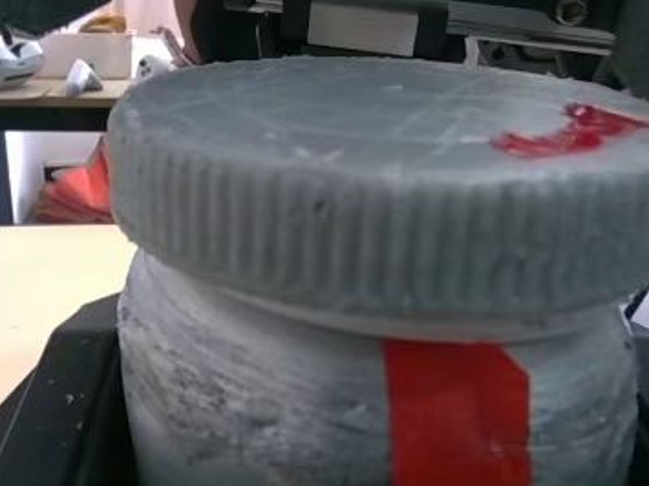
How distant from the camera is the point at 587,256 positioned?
0.056m

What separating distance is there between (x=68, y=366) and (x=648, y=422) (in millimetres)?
56

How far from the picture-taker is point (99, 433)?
0.214ft

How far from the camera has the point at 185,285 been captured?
6.0cm

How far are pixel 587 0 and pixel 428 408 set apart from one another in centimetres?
8.5

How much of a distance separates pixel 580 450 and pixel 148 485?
0.038m

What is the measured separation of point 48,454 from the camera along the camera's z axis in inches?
2.42

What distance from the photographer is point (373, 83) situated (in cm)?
7.3

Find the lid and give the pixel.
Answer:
(404, 200)

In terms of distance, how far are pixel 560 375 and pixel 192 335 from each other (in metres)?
0.030

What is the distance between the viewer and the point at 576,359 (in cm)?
6.1

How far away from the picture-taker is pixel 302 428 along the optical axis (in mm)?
56

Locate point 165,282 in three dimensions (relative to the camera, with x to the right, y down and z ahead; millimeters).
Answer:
(-14, 3, 61)

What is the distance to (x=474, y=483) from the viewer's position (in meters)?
0.056

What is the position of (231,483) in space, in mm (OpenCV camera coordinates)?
(-8, 20, 59)
